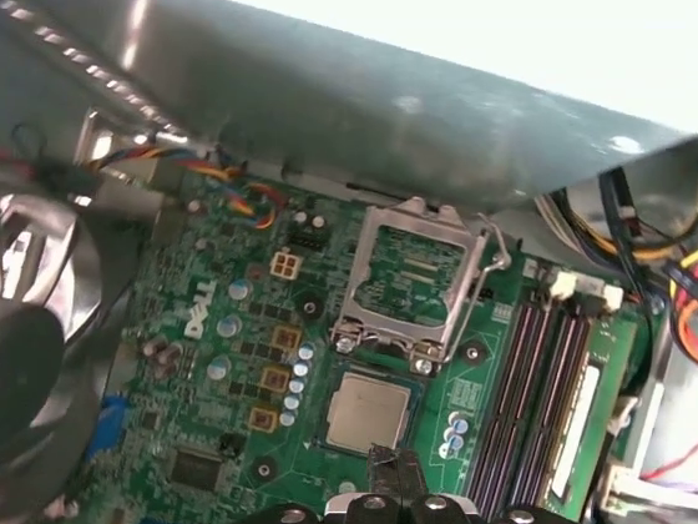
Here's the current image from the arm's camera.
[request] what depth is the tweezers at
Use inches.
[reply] no tweezers in view
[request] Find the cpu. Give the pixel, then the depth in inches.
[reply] (369, 413), 8.4 inches
